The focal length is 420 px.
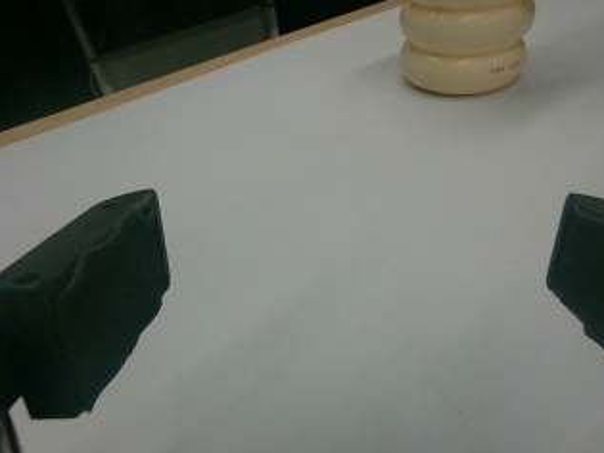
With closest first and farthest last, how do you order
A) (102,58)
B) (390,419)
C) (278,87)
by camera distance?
(390,419)
(278,87)
(102,58)

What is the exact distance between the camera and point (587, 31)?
41.2cm

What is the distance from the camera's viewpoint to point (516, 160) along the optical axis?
0.26m

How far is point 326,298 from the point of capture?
0.647 feet

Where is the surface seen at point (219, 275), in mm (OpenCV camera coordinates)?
(-42, 25, 219)

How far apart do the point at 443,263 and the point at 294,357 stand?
0.284ft

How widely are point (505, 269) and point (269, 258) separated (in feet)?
0.39

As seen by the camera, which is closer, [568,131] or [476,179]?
[476,179]

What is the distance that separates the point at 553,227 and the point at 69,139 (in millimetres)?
380

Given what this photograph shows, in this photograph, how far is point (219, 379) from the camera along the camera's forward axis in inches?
6.81

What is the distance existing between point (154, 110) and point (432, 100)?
0.26 meters

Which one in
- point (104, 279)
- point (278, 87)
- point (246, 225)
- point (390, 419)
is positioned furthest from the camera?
point (278, 87)

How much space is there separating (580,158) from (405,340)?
0.18m

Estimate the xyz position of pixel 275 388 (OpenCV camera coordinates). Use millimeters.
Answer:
(-10, 64, 166)

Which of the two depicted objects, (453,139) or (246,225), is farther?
(453,139)

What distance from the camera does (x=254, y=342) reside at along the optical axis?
0.18 meters

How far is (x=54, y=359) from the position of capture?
6.5cm

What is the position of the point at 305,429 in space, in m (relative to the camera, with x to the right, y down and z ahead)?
(0.002, 0.074, 0.152)

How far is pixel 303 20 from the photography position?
1.88 metres

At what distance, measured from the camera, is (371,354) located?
17.1 centimetres

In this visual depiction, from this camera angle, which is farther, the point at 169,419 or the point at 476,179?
the point at 476,179

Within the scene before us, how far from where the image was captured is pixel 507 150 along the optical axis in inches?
10.59

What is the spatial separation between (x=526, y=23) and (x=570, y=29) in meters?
0.18
